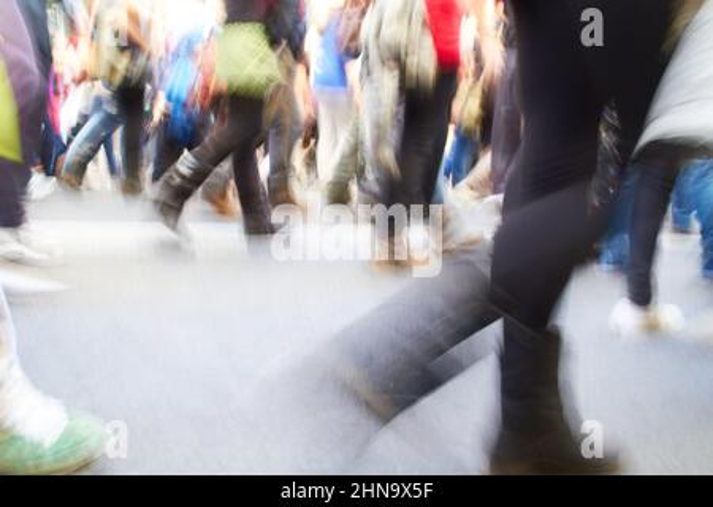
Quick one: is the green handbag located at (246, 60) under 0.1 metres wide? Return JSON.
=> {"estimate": false}
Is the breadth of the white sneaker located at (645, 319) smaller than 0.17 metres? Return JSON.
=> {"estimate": true}
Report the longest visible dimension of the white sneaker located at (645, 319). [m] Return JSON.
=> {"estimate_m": 0.25}
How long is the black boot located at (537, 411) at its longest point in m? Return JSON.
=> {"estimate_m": 0.39}
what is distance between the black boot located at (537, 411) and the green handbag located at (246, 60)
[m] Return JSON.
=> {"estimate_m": 2.06}
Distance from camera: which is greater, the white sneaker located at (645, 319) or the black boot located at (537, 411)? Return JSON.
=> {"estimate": "white sneaker"}
